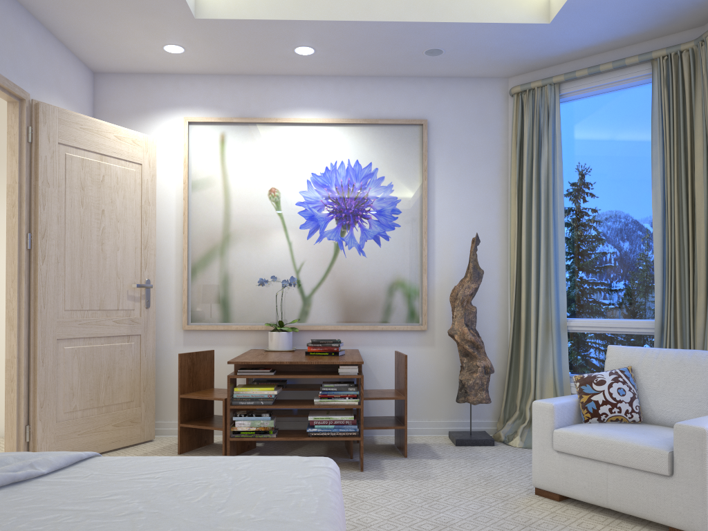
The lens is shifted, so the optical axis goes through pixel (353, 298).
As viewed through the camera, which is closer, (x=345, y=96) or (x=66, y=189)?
(x=66, y=189)

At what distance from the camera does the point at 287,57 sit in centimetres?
394

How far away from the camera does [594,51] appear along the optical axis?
3.84 m

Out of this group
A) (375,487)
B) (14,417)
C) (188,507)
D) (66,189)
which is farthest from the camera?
(66,189)

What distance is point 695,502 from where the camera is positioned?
91.8 inches

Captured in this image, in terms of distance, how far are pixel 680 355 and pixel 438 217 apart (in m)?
1.90

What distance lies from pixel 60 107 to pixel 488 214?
112 inches

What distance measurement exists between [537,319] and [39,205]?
3093 mm

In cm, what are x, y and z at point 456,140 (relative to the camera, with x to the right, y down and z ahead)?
(72, -111, 428)

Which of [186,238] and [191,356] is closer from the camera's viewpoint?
[191,356]

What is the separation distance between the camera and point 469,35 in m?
3.61

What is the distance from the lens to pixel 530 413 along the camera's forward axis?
403 centimetres

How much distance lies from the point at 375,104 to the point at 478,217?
3.48 feet

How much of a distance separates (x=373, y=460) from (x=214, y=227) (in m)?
1.91

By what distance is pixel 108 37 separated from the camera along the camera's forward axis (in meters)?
3.66

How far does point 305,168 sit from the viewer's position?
4240mm

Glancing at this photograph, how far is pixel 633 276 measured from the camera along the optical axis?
12.4 ft

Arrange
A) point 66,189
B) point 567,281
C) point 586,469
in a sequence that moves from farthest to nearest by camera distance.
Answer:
point 567,281
point 66,189
point 586,469

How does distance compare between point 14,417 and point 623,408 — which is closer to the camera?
point 623,408

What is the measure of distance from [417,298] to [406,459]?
1.16m

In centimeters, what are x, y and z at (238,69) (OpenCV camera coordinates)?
(-79, -155, 415)

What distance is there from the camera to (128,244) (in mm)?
3872

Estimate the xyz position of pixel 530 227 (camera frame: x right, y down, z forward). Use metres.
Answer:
(1.19, -0.48, 4.13)
